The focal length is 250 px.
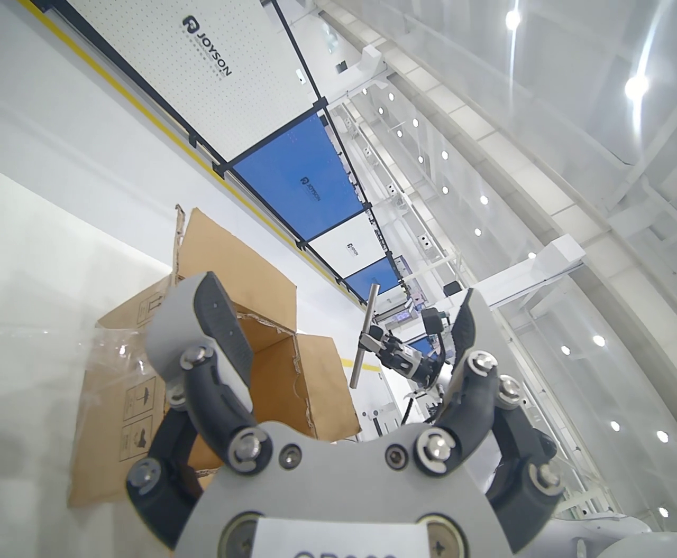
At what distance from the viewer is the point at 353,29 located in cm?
789.3

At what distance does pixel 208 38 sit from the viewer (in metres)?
1.51

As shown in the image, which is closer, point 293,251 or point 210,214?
point 210,214

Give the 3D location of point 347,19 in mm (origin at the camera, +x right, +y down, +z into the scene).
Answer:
(83, -8691, 7940)

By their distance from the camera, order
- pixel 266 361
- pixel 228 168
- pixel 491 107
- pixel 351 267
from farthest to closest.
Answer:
pixel 491 107 → pixel 351 267 → pixel 228 168 → pixel 266 361

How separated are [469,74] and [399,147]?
275.0cm

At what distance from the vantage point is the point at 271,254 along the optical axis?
257.2 cm

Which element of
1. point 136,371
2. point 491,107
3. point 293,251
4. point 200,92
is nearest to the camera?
point 136,371

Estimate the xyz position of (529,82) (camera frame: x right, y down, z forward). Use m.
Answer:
(4.477, -4.774, 5.682)

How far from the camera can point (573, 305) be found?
659.1 centimetres

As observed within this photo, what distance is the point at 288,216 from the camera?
9.885ft

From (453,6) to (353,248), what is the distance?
744.8 cm

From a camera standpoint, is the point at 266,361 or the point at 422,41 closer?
the point at 266,361

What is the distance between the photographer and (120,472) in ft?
0.76

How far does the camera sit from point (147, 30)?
1.37 meters

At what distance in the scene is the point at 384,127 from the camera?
28.638ft

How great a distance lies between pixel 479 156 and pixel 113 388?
356.48 inches

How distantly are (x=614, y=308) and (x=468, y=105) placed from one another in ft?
22.07

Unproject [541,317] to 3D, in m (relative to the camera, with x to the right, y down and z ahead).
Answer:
(6.064, 1.186, 7.586)

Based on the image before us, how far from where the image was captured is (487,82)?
21.451 feet

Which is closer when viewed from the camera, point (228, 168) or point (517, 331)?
point (228, 168)

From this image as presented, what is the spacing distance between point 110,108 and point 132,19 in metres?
0.55

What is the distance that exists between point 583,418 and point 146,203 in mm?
10419
